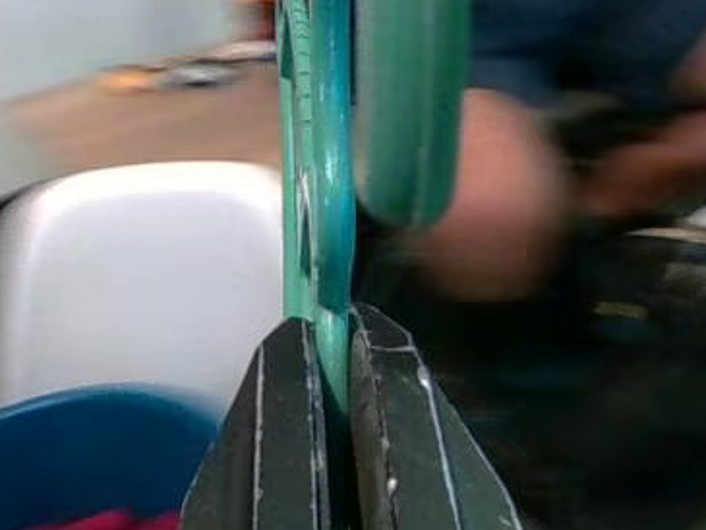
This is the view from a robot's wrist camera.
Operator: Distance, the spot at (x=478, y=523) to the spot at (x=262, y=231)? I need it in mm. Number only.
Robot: 583
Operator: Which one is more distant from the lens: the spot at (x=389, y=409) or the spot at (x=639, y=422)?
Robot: spot at (x=639, y=422)
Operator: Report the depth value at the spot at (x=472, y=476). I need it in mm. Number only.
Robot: 75
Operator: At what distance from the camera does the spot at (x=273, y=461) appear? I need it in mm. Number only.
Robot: 74
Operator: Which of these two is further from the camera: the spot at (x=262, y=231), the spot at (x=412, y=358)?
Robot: spot at (x=262, y=231)
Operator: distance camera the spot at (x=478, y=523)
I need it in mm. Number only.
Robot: 71
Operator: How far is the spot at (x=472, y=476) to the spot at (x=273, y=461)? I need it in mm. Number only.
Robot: 19
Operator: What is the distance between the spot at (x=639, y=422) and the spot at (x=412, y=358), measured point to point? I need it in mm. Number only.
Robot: 852
